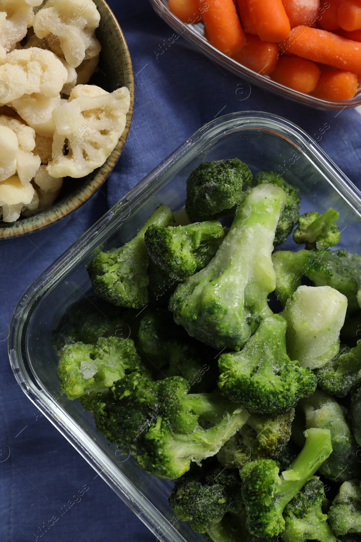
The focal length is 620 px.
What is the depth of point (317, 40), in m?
0.31
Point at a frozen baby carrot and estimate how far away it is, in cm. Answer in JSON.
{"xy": [296, 73], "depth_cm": 31.7}
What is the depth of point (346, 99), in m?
0.32
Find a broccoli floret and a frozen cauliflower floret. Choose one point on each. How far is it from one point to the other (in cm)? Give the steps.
Broccoli floret: pixel (234, 277), depth: about 25.7 cm
Frozen cauliflower floret: pixel (87, 129), depth: about 26.3 cm
Offset across the image: about 8.8 cm
Depth offset = 26.3 - 25.7 = 0.6 cm
Total distance = sqrt(offset across the image^2 + depth offset^2) = sqrt(8.8^2 + 0.6^2) = 8.8 cm
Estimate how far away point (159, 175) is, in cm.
28.7
